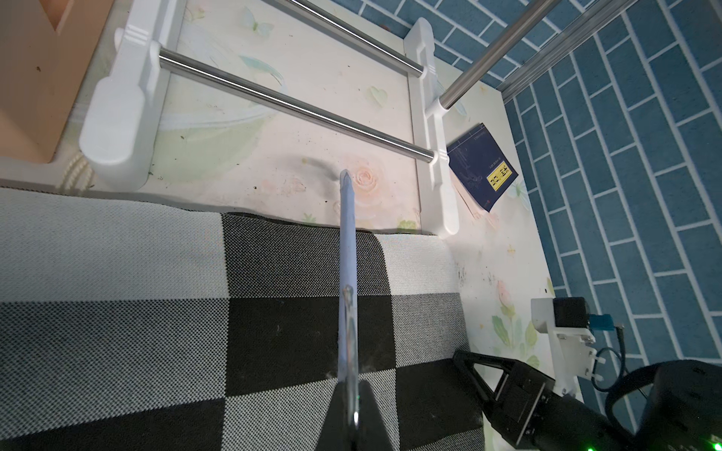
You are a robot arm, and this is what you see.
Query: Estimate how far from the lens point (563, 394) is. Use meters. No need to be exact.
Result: ~0.26 m
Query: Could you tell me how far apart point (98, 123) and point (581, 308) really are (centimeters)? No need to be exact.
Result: ~45 cm
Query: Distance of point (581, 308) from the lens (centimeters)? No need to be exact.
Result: ~25 cm
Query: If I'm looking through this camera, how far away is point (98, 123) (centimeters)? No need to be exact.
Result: ~19 cm
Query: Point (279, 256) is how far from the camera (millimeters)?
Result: ~251 mm
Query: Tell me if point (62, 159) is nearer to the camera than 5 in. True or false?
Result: false
